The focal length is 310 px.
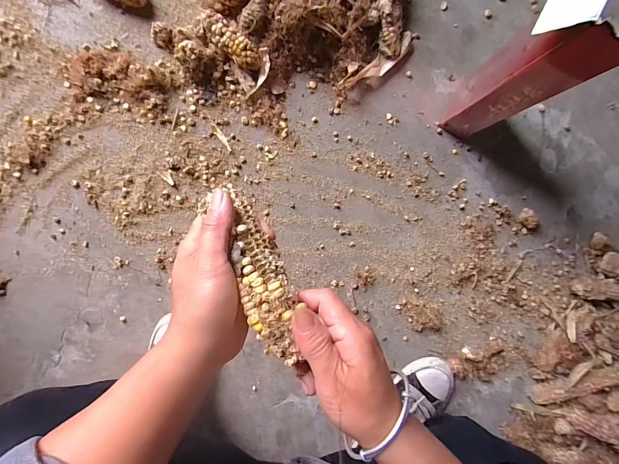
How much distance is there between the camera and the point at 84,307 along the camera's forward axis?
527 millimetres

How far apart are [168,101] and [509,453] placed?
63.7 cm

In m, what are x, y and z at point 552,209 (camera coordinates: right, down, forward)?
(0.428, -0.039, 0.549)

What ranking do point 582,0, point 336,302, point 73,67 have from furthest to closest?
point 73,67 → point 582,0 → point 336,302

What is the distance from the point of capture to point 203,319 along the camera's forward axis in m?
0.195

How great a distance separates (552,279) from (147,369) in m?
0.651

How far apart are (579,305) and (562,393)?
0.513ft

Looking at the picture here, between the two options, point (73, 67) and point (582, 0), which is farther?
point (73, 67)

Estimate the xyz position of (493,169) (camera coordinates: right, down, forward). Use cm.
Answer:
(32.1, -10.9, 54.3)

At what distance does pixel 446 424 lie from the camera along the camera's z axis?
30.8 cm

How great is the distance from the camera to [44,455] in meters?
0.172

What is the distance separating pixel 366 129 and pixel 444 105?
138mm

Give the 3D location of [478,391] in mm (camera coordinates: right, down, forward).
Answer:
(308, 290, 567)

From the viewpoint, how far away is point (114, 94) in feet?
1.642

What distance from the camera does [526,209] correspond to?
542 mm

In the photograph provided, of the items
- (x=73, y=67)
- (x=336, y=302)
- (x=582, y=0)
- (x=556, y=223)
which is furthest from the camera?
(x=556, y=223)

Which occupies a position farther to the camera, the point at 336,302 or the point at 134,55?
the point at 134,55

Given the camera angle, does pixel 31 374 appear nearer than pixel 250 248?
No

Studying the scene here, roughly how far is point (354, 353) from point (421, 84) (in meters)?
0.494

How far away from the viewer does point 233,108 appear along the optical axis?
20.25 inches

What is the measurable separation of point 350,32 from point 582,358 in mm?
655

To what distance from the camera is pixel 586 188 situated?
543mm

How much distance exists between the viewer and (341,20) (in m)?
0.470
